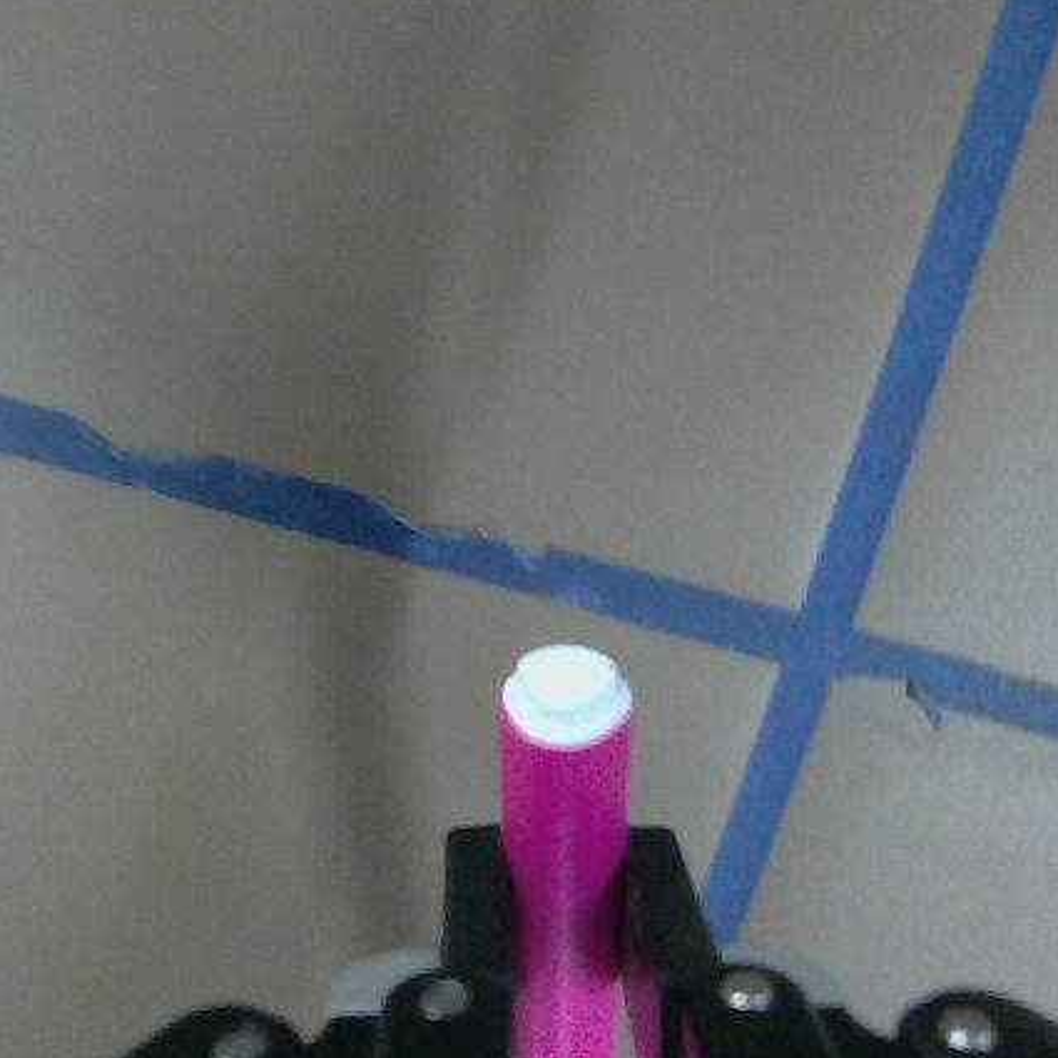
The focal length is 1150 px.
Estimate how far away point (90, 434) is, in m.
0.203
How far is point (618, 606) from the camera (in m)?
0.208
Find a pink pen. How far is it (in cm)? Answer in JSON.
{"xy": [566, 862], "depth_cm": 14.4}
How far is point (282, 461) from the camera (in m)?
0.203
